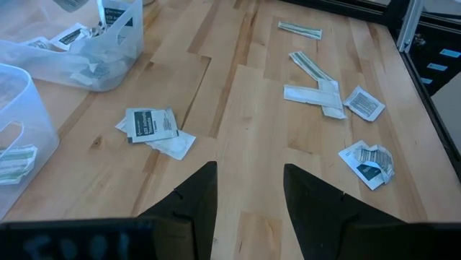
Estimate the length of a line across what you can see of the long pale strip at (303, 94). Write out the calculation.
True size ≈ 8.9 cm
Endpoints: (283, 91), (340, 100)
Size in pixels = √((340 − 283)² + (100 − 91)²) = 58 px
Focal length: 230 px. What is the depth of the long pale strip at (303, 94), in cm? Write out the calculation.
Depth = focal length × true size ÷ size in pixels = 230 × 8.9 ÷ 58 = 35.3 cm
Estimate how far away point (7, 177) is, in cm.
21.2
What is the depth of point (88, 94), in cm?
29.8
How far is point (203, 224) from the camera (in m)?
0.074
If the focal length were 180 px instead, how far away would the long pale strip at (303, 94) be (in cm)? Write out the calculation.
Depth = focal length × true size ÷ size in pixels = 180 × 8.9 ÷ 58 = 27.6 cm
